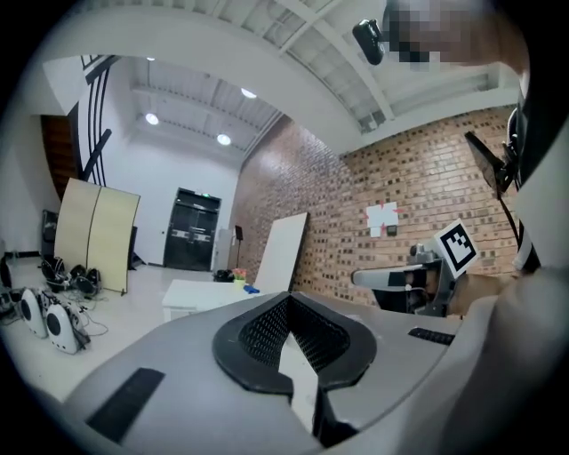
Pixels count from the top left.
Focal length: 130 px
For this image, determine the depth of the white table @ 191,294. Answer in m.
0.85 m
What's the distance to the spot at pixel 345,249 from the camera position? Answer in m.
1.41 m
For this image, is the camera closer to the spot at pixel 324,185 or not, when compared with the spot at pixel 196,275? (yes/no)
yes
what is distance of the spot at pixel 300,267 to the camera
Answer in m.
1.89 m
How far away from the viewer does the spot at pixel 380,178 sit? Answer in m.
1.21 m
Does the spot at pixel 312,161 lie beyond 5 m of the camera? (yes/no)
no
